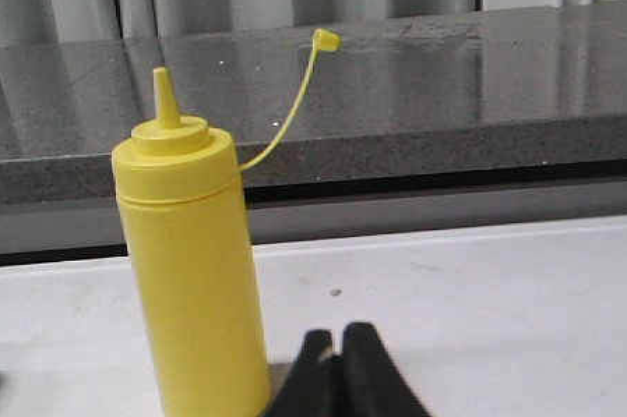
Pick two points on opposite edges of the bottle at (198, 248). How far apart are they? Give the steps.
Physical size ≈ 5.9 cm
Opposite edges: (132, 262), (249, 239)
Size in pixels = √((249 − 132)² + (262 − 239)²) = 119 px
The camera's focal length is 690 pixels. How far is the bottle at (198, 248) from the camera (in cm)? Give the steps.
Depth = focal length × physical size / size in pixels = 690 × 5.9 / 119 = 34.2 cm
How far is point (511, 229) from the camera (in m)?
0.591
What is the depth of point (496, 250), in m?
0.560
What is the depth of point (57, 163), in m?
0.563
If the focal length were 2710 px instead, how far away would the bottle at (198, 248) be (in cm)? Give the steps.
Depth = focal length × physical size / size in pixels = 2710 × 5.9 / 119 = 134.4 cm
